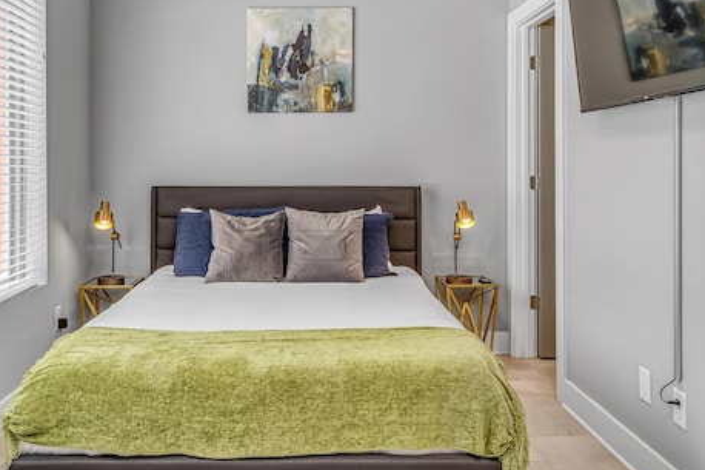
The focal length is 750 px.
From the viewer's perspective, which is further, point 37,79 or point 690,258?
point 37,79

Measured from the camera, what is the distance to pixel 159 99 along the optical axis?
476 cm

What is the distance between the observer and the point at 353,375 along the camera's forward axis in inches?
93.1

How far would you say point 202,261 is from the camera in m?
4.24

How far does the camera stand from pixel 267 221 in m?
4.16

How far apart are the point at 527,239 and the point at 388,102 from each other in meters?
1.23

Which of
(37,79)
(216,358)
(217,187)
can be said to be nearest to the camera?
(216,358)

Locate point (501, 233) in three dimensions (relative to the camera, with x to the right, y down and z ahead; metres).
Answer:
(0.97, -0.01, 4.91)

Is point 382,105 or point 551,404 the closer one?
point 551,404

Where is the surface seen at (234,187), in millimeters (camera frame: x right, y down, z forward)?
(-745, -302, 4731)

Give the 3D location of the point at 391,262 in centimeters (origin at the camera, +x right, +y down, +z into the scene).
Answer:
(24, 17, 470)

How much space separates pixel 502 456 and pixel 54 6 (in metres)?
3.33

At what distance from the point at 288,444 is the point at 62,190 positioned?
2.57m

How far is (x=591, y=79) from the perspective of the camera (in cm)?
319

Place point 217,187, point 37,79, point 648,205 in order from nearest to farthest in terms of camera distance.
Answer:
point 648,205 < point 37,79 < point 217,187

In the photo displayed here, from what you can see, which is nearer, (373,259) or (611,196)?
(611,196)

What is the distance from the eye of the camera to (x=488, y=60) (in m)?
4.85

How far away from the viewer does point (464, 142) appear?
4871mm

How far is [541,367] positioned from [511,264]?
2.18ft

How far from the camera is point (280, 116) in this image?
15.7 feet

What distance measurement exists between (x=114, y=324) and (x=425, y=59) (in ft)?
9.11

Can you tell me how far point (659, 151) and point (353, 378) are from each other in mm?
1455

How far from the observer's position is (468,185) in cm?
489
